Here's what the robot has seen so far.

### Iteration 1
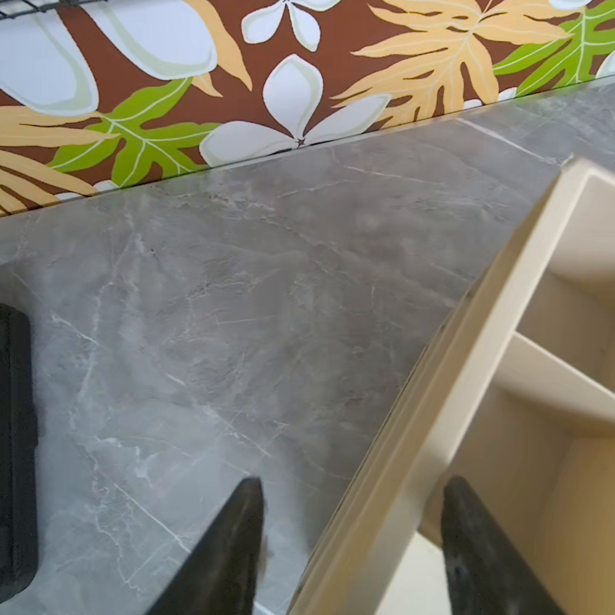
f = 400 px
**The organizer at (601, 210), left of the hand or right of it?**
Right.


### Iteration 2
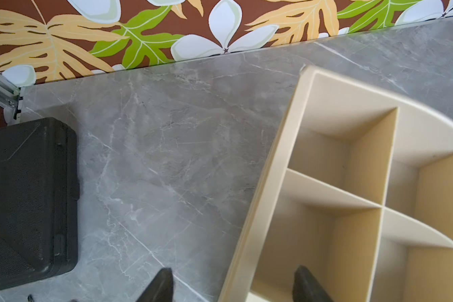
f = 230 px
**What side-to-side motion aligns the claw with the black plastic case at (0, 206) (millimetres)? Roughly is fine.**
Left: 335 millimeters.

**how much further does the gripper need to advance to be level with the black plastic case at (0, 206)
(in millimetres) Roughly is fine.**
200 millimeters.

